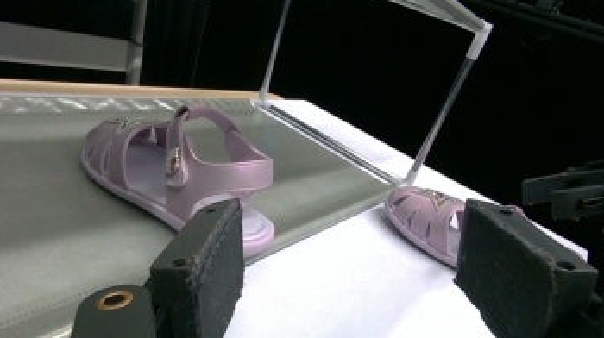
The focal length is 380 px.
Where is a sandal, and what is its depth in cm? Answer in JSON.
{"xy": [140, 161], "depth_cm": 28.4}
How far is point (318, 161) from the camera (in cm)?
43.9
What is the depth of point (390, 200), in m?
0.356
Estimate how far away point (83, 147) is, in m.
0.278
